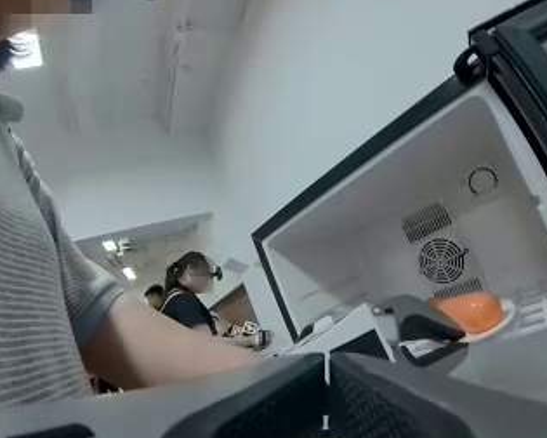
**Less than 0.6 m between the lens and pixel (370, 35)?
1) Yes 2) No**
2) No

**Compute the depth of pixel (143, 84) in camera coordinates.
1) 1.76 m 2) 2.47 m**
2) 2.47 m

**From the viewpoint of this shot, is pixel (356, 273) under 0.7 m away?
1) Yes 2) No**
1) Yes

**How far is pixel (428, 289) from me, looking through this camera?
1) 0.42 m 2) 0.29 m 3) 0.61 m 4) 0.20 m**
1) 0.42 m

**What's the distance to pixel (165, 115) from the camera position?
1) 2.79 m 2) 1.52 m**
1) 2.79 m

